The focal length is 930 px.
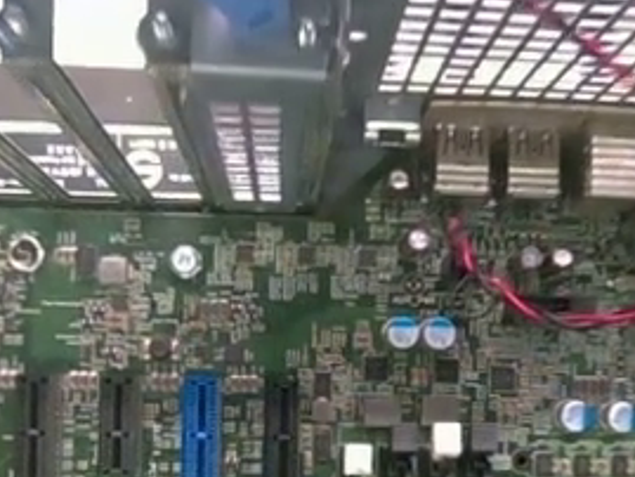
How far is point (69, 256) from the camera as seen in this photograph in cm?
24.6

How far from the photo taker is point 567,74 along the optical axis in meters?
0.202

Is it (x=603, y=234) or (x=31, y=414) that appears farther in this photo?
(x=603, y=234)

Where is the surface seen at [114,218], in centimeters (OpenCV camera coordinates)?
(-5.3, -0.5, 24.8)

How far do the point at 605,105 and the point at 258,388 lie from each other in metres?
0.110

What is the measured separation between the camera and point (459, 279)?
24.6 centimetres

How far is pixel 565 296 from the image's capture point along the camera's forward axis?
24.3 centimetres

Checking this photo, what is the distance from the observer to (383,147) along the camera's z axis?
244mm

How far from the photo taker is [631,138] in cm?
22.6

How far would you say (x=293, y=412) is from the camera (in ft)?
0.772

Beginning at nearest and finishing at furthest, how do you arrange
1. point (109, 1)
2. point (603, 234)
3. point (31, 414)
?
point (109, 1)
point (31, 414)
point (603, 234)

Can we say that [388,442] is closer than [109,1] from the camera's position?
No

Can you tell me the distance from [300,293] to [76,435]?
0.226ft

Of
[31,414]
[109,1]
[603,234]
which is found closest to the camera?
[109,1]

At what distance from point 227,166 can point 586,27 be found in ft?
0.250

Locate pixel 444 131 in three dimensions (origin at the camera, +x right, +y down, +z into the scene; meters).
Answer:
(0.032, -0.026, 0.236)

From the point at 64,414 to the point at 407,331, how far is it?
0.298 ft

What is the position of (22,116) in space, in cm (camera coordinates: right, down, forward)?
(-5.2, -2.1, 17.1)

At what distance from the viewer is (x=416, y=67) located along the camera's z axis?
199 millimetres

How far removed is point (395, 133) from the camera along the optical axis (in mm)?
226

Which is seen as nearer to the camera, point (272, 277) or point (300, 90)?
point (300, 90)

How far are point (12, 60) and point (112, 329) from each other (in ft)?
0.369

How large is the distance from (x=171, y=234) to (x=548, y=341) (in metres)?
0.104
